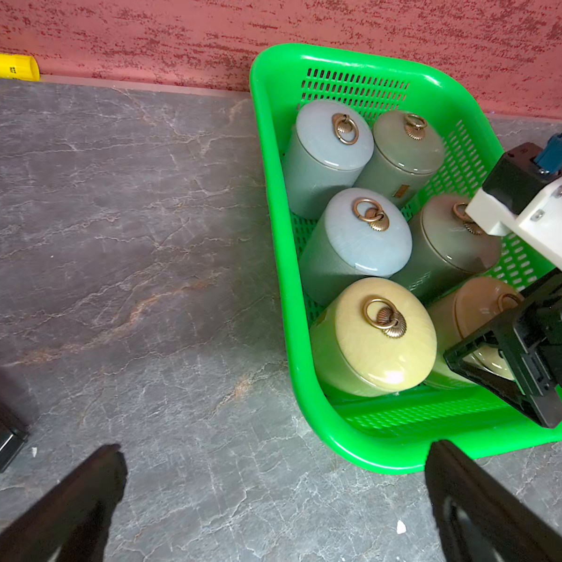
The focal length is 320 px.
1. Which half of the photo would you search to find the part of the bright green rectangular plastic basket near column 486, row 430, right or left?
right
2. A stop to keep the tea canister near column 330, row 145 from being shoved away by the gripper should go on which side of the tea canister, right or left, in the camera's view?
right
